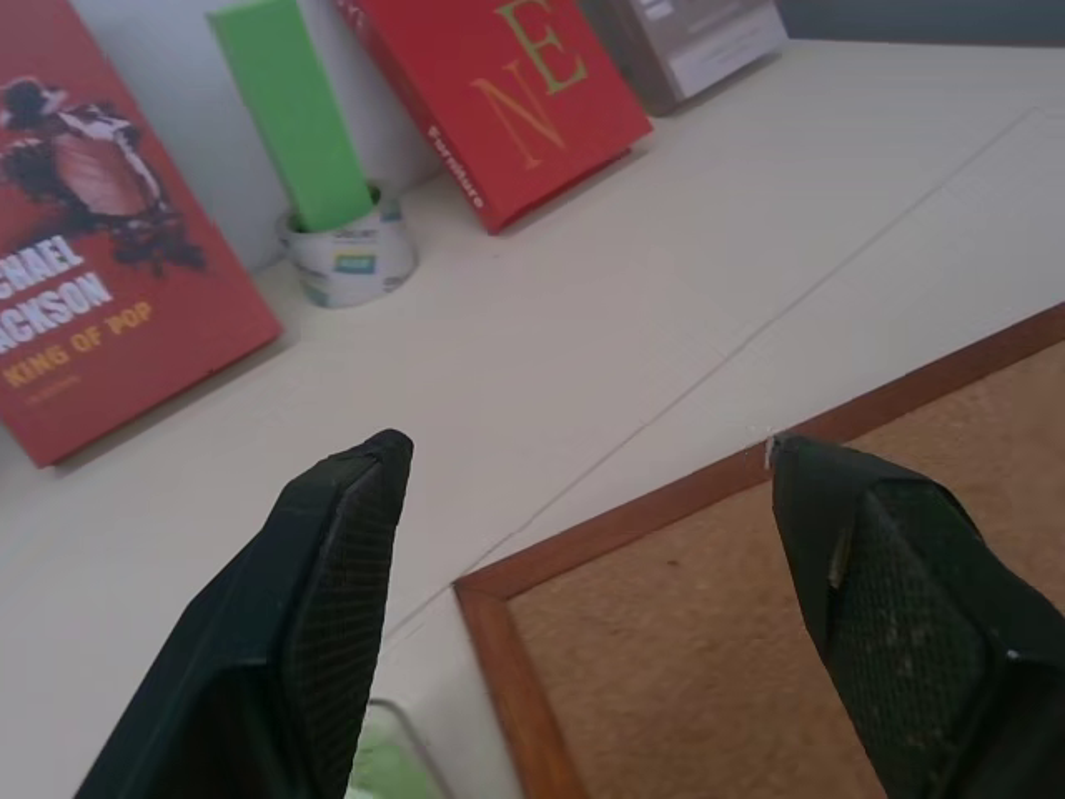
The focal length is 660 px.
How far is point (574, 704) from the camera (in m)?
0.218
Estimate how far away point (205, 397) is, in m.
0.431
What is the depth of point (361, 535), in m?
0.078
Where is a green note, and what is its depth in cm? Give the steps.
Location: (263, 40)
Edge pixels: (259, 127), (333, 95)
Apparent size = sqrt((333 - 259)^2 + (127 - 95)^2) = 81 px
Physical size ≈ 5.2 cm
Distance = focal length * physical size / apparent size = 660 * 5.2 / 81 = 42.4 cm
